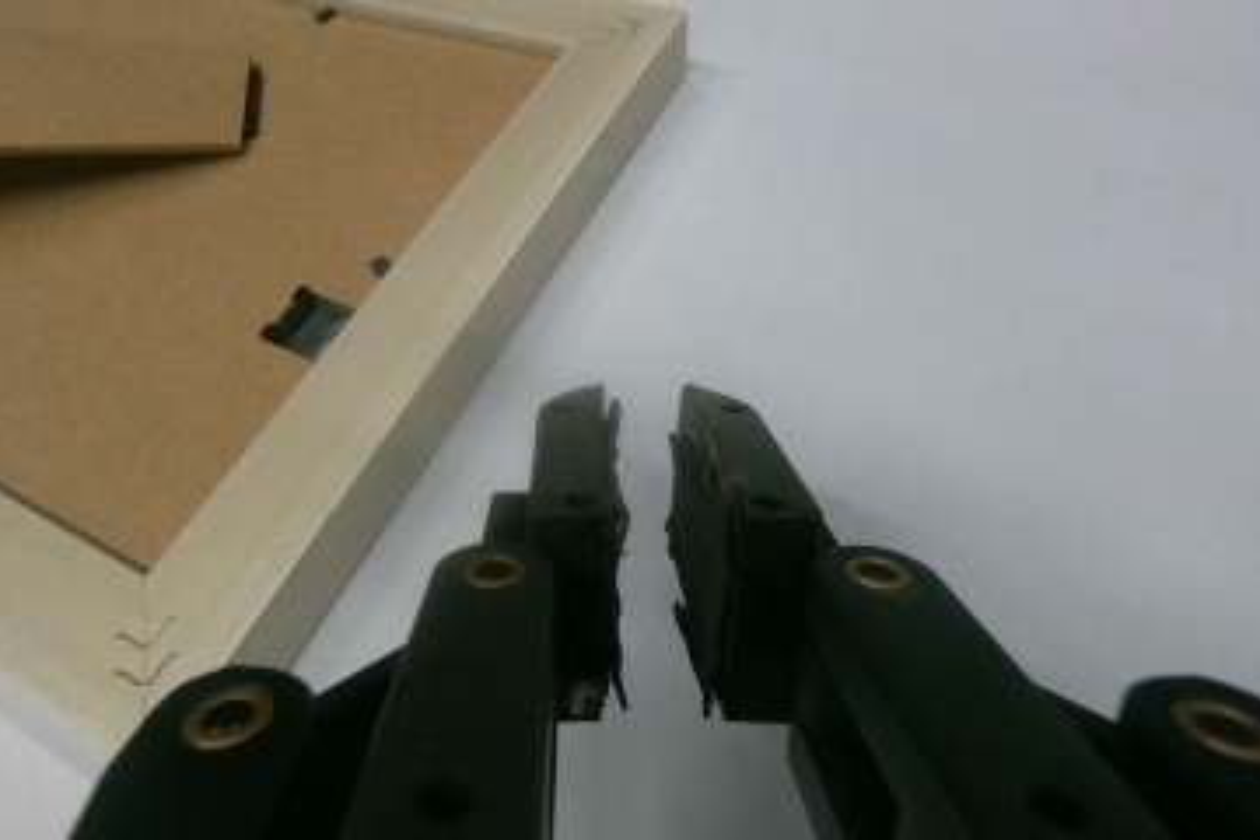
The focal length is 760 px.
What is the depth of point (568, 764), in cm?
12.2
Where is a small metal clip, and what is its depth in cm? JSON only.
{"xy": [306, 320], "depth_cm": 15.7}
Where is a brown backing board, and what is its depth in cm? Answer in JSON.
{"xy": [89, 351], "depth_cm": 15.9}
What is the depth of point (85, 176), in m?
0.191
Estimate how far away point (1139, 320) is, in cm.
15.5
